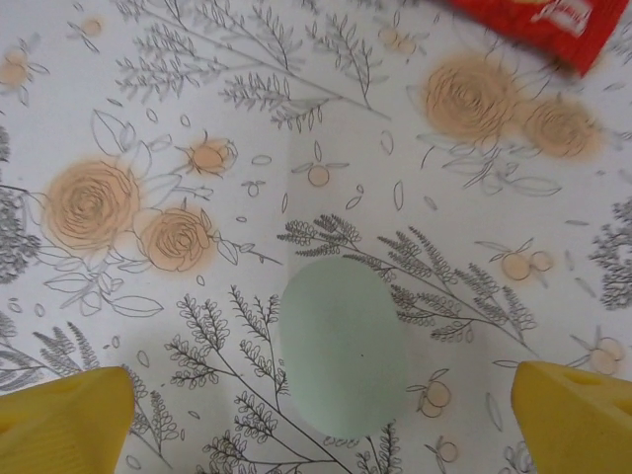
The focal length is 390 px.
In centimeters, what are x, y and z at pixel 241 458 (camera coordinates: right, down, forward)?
(-2.9, 8.2, 14.2)

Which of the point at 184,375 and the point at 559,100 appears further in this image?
the point at 559,100

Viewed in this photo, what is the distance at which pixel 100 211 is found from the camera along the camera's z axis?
0.535 ft

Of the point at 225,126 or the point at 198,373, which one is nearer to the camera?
the point at 198,373

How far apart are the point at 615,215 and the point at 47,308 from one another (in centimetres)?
23.9

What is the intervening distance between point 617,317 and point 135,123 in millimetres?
219

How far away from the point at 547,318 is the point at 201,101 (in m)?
0.174

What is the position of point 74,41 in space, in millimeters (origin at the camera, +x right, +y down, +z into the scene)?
(-116, -93, 181)

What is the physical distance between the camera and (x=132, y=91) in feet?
0.575

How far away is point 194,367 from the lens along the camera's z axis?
0.149m

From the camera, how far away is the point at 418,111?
17.2 centimetres

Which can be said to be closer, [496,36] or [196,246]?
[196,246]

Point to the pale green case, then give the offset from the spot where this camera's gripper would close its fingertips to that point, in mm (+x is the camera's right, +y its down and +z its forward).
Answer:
(342, 341), offset (8, 5, 57)

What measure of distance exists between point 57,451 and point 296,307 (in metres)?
0.093

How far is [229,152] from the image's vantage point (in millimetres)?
169

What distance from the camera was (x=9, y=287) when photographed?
0.513 ft

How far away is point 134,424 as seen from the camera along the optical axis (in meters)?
0.145

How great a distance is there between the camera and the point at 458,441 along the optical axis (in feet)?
0.468
